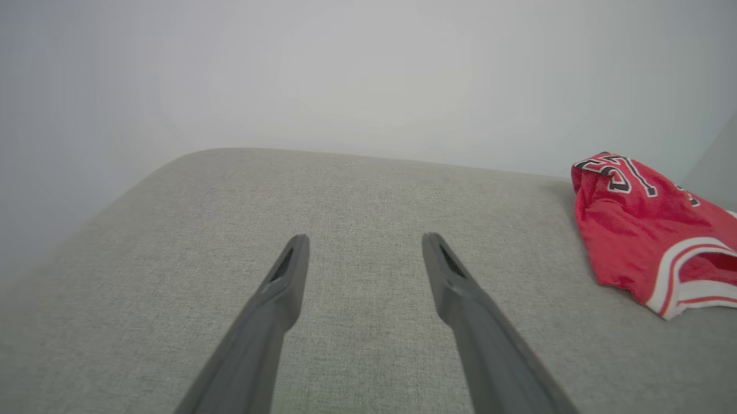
The segment joining the garment located at (644,229) and the spot at pixel (199,250) has a length of 41.1 centimeters.
The segment joining the spot at pixel (333,55) and the pale wall located at (346,69) has a length of 3.1 centimeters.
The segment joining the spot at pixel (263,115) and the spot at pixel (659,367) has a length of 60.6 centimeters.
The segment joining the spot at pixel (297,196) and the spot at pixel (251,18) has a length of 34.2 centimeters.
When the pale wall located at (346,69) and the garment located at (644,229) are compared by distance to the camera, the closer is the garment.
From where the picture was taken, the spot at pixel (199,250) is about 25.1 centimeters away.
The distance between the lens and the spot at pixel (263,115) is 54.3 centimeters.
